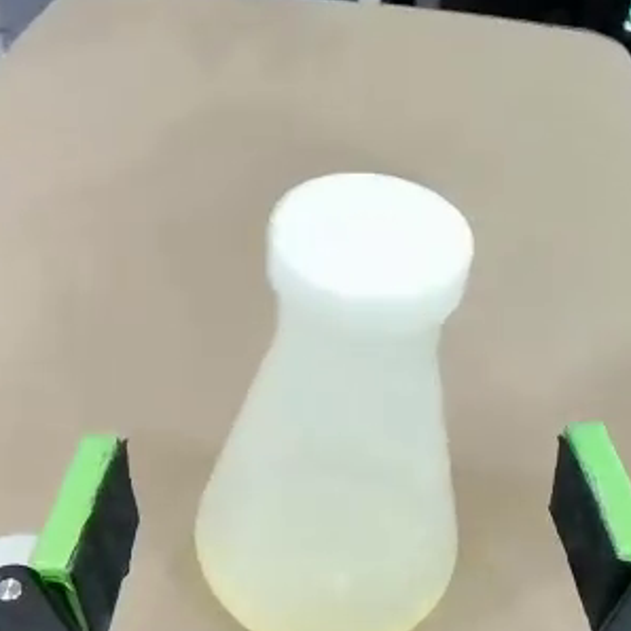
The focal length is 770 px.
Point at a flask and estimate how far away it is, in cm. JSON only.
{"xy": [329, 524], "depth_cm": 21.4}
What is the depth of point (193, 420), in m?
0.343
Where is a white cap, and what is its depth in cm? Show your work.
Location: (371, 244)
Edges: (272, 221), (469, 270)
Apparent size = √((469 − 272)² + (270 − 221)²) = 203 px
Actual size ≈ 5.0 cm
Distance = focal length × actual size ÷ apparent size = 770 × 5.0 ÷ 203 = 19.0 cm
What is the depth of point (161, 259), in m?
0.430
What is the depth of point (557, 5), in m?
2.283
